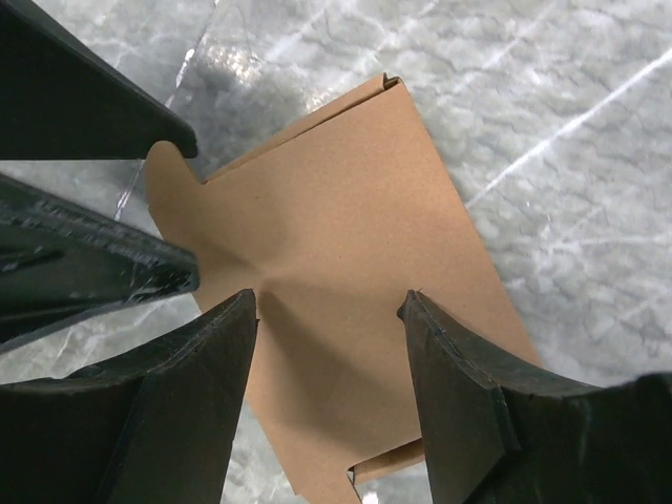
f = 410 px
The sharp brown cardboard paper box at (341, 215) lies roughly 3.1 cm from the fingertips.
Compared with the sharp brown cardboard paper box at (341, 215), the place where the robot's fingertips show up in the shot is lower.
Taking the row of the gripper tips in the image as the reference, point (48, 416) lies below it.
